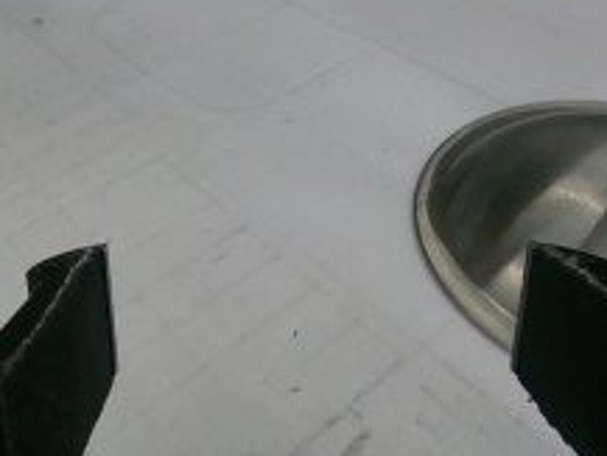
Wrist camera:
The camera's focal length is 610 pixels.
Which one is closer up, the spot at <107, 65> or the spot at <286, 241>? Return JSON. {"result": "spot at <286, 241>"}
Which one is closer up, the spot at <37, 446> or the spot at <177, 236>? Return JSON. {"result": "spot at <37, 446>"}
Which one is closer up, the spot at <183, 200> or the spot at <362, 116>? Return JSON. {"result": "spot at <183, 200>"}
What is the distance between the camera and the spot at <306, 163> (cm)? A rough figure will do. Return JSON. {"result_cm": 25}
